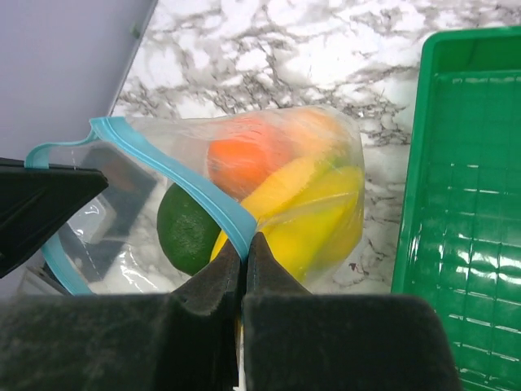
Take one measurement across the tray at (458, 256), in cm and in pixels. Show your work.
Actual span ≈ 34.4 cm
Edges: (456, 32), (456, 362)
Span in the image = 362 - 32 = 330 px
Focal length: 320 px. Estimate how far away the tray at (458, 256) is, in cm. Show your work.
Distance from the camera = focal length · actual span / span in the image = 320 · 34.4 / 330 = 33.4 cm
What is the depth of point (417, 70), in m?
0.40
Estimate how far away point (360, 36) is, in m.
0.44
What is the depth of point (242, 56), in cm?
51.6
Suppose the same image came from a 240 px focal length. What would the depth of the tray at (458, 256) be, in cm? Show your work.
Distance from the camera = focal length · actual span / span in the image = 240 · 34.4 / 330 = 25.0 cm
